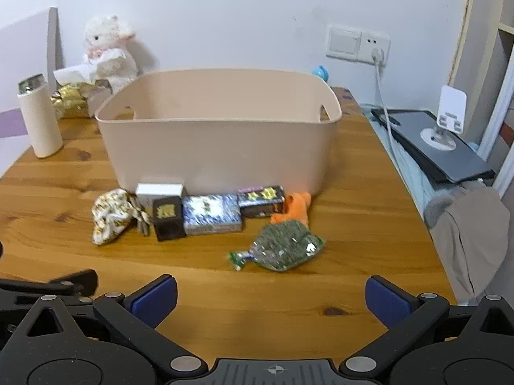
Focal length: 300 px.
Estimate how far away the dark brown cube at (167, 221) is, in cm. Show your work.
Actual size ≈ 4.7 cm
Edge pixels: (165, 197), (170, 239)
Apparent size = √((170 − 165)² + (239 − 197)²) = 42 px
Distance from the camera = focal length × actual size / apparent size = 300 × 4.7 / 42 = 33.6 cm
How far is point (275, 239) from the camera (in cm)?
29.6
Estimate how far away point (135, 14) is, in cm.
60.0
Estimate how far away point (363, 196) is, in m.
0.398
